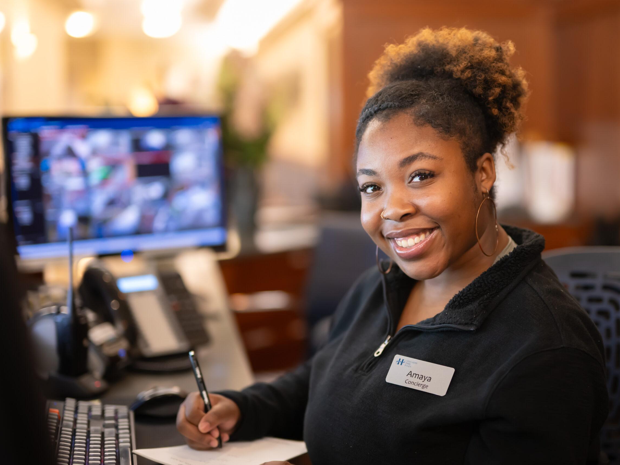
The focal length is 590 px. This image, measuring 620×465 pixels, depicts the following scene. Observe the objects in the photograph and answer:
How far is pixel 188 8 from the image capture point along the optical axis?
5349 mm

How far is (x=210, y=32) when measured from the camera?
18.4 feet

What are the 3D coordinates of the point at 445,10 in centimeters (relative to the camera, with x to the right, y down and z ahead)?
(86, -141, 379)

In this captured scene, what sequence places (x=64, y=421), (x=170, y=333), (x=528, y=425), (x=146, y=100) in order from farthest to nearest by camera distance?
(x=146, y=100), (x=170, y=333), (x=64, y=421), (x=528, y=425)

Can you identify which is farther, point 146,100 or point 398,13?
point 146,100

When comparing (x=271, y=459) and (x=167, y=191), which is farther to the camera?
(x=167, y=191)

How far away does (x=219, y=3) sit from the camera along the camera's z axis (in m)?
5.28

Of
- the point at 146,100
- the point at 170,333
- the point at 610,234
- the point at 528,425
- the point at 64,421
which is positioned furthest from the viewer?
the point at 146,100

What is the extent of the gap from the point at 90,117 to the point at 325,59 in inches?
111

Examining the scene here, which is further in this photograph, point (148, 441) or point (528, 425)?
point (148, 441)

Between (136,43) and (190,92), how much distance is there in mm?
848

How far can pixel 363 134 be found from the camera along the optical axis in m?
1.00

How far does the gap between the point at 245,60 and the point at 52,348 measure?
2.38m

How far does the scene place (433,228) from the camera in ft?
3.07

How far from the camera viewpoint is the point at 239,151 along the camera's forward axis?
9.55ft

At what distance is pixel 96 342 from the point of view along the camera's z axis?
1276mm

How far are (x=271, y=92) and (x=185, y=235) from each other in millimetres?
1964

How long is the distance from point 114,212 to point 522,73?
3.67ft

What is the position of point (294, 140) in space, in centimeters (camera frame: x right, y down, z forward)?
(-14, -82, 530)

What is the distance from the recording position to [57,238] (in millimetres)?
1544

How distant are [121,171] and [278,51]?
13.6 ft

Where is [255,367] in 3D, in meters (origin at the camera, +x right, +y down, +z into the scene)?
(-0.30, 0.76, 3.29)

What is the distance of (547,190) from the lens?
12.6 ft
